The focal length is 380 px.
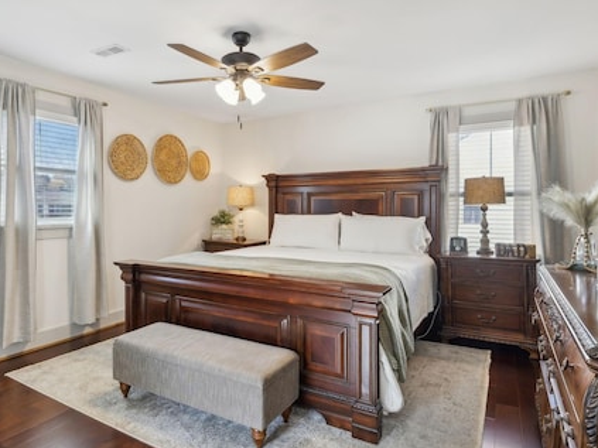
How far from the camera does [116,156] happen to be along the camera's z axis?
156 inches

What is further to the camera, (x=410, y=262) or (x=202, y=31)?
(x=410, y=262)

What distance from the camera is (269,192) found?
5091 millimetres

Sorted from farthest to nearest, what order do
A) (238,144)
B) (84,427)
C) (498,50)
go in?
(238,144) → (498,50) → (84,427)

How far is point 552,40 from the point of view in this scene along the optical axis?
303cm

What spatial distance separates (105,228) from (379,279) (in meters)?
2.89

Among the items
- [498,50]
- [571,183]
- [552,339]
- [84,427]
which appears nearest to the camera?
[552,339]

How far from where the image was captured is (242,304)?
2503 millimetres

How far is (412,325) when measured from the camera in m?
2.85

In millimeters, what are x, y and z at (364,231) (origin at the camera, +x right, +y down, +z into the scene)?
(655, 66, 4034)

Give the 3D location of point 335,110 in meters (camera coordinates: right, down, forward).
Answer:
(0.45, -1.45, 4.85)

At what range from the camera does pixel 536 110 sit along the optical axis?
3820 mm

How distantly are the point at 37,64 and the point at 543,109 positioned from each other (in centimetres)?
471

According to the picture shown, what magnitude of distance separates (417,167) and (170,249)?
10.4 feet

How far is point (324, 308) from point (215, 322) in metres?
0.83

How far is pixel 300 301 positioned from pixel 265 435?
2.37ft

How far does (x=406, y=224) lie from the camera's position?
3942 mm

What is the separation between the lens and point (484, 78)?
3866mm

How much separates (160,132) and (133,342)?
3.01 m

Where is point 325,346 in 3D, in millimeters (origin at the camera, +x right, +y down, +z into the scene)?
(144, 708, 2259)

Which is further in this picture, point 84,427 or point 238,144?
point 238,144

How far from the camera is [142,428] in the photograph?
2.15 metres
